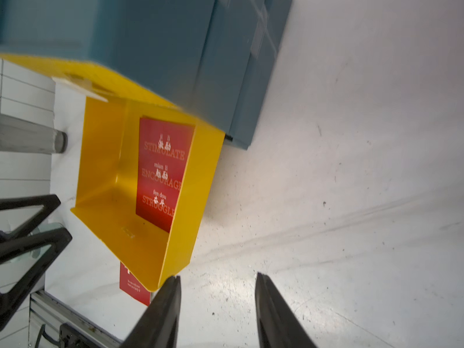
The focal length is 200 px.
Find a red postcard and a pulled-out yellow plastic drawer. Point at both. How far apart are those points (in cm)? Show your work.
Red postcard: at (166, 137), depth ≈ 26.8 cm
Pulled-out yellow plastic drawer: at (154, 253), depth ≈ 25.0 cm
Offset in the image plane ≈ 14.1 cm
Depth offset = 26.8 - 25.0 = 1.8 cm
Distance = √(offset in the image plane² + depth offset²) = √(14.1² + 1.8²) = 14.2 cm
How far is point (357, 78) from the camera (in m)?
0.23
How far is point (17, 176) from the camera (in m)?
0.59
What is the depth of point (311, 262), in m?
0.24
